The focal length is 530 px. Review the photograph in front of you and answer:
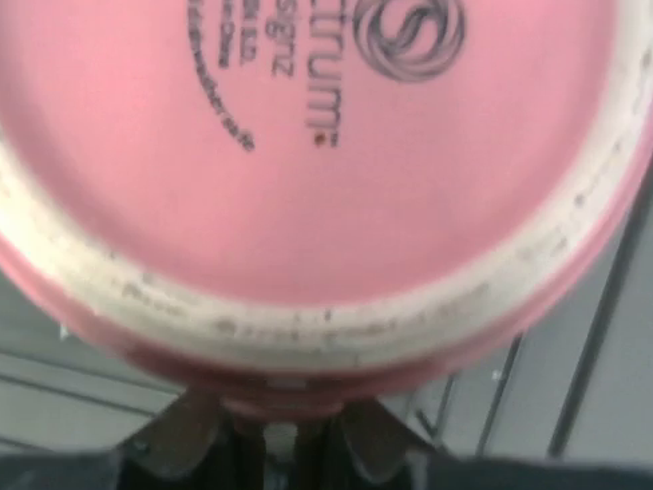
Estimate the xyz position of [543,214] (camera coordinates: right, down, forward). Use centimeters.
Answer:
(2.7, -0.4, 6.7)

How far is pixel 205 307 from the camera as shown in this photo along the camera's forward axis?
2.40 inches

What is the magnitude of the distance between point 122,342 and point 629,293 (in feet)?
0.655

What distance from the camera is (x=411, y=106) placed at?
0.223 ft

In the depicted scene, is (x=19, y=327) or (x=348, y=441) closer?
(x=348, y=441)

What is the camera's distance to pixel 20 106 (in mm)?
63

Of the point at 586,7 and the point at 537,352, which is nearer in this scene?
the point at 586,7

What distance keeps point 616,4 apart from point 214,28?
0.052 metres

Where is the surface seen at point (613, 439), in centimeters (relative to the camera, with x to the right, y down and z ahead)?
(11.4, 7.8, 20.9)

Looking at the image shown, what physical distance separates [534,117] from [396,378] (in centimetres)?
3.8

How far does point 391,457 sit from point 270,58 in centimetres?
5.5

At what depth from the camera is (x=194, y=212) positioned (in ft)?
0.206

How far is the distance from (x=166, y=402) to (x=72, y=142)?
0.159m

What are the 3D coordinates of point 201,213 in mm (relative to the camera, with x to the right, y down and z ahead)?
(-15, -4, 63)

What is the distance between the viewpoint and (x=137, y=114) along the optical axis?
0.210ft

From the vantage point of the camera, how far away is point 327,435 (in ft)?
0.296

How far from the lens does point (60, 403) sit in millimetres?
197

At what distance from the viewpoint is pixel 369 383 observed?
6.7 centimetres

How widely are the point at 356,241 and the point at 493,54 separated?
0.030 meters

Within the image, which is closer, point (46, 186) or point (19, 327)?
point (46, 186)

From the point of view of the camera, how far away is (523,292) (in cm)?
6.6
